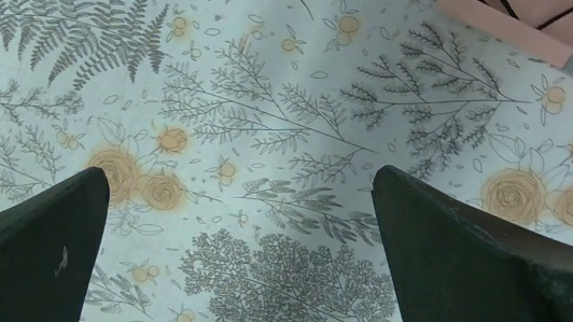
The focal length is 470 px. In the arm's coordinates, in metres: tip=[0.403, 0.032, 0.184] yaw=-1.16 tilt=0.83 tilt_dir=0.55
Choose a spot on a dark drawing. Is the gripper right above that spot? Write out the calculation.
Dark drawing: at (106, 38)
Where the gripper would land: (282, 130)
Error right in the picture: about -0.128 m
Error up in the picture: about 0.067 m
Picture right, in the arm's axes = (cos(yaw), sin(yaw)) = (cos(-1.16), sin(-1.16)) = (0.399, -0.917)
Picture up, in the arm's axes = (-sin(yaw), cos(yaw)) = (0.917, 0.399)
Move = error right * picture right + error up * picture up = -0.128 * (0.399, -0.917) + 0.067 * (0.917, 0.399) = (0.010, 0.144) m
New position = tip + move = (0.403, 0.032) + (0.010, 0.144) = (0.413, 0.176) m
Distance to move = sqrt(0.010^2 + 0.144^2) = 0.144 m
Lined up (within 0.02 m)? 0.144 >= 0.02, so no
